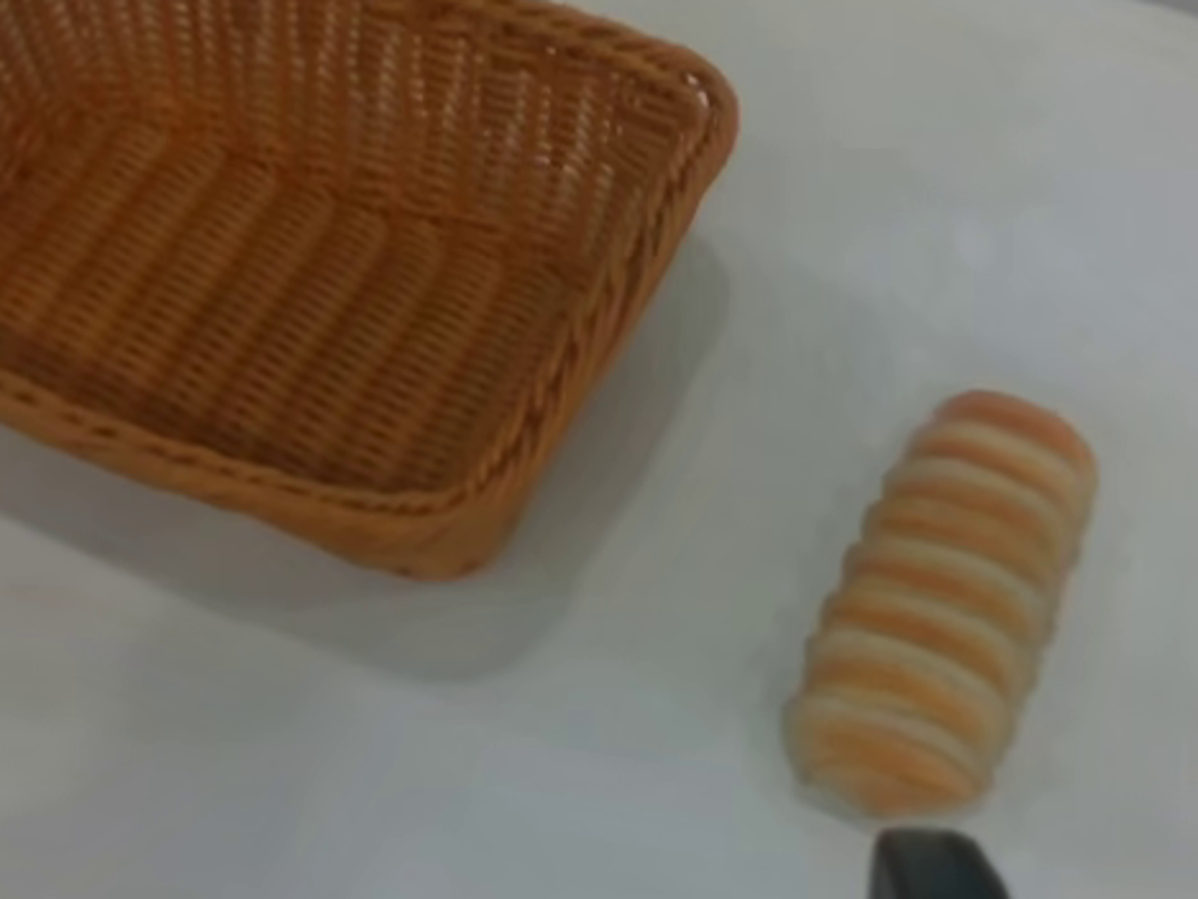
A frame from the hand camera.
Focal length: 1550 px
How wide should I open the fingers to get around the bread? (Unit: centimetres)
about 6.4 centimetres
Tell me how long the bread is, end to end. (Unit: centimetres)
about 14.4 centimetres
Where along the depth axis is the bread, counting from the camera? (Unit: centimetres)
about 46.2 centimetres
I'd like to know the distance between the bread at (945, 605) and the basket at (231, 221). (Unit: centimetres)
about 30.0 centimetres
